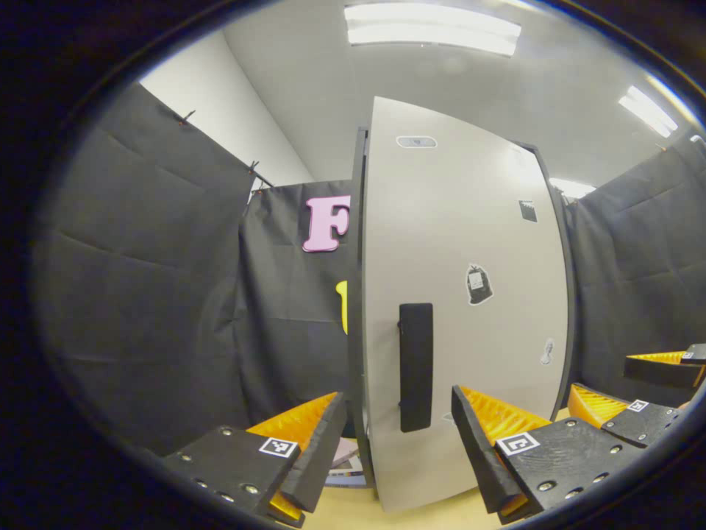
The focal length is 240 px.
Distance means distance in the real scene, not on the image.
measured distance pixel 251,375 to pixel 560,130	353 centimetres
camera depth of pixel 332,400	12 centimetres
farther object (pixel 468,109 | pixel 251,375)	pixel 468,109
